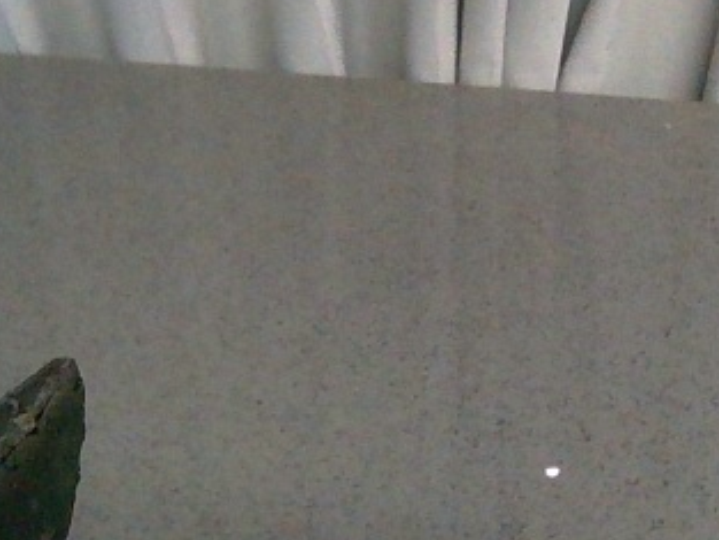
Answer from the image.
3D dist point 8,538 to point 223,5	644 millimeters
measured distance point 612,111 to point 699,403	271 millimeters
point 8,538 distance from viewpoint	85 millimeters
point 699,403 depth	405 millimeters
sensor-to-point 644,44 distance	611 millimeters
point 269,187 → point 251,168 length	27 millimeters
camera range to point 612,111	617 millimeters
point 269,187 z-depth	566 millimeters
